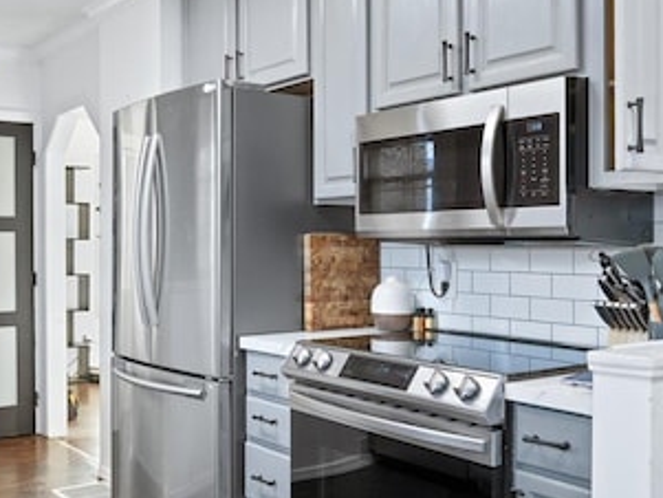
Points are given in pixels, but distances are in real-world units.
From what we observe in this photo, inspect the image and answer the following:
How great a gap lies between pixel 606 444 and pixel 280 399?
1260 mm

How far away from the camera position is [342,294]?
344 cm

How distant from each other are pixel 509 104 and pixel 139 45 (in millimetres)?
2202

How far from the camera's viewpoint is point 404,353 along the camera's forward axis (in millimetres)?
2660

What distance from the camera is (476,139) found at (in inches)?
102

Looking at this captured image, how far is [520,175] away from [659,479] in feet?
2.93

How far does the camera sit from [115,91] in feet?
14.2

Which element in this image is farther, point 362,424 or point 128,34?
point 128,34

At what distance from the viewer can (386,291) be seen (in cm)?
323

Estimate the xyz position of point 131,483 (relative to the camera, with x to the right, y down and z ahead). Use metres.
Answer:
(-0.82, 0.96, 3.51)

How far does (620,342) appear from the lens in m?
2.47

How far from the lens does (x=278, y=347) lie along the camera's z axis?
2.95 metres

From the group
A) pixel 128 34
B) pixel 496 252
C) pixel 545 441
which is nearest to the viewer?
pixel 545 441

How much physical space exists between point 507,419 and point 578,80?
895 mm

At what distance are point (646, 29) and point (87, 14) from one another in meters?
3.17

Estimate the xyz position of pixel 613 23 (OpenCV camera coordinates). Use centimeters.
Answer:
(69, -57, 233)

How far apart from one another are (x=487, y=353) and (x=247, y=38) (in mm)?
1691

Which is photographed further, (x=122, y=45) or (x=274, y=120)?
(x=122, y=45)

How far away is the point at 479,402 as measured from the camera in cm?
224

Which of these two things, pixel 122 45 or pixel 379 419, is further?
pixel 122 45

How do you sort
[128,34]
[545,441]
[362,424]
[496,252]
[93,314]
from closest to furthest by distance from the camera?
[545,441]
[362,424]
[496,252]
[128,34]
[93,314]

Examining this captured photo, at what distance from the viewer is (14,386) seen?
5.39 meters

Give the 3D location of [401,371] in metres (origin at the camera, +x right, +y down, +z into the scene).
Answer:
(0.19, 0.34, 2.47)
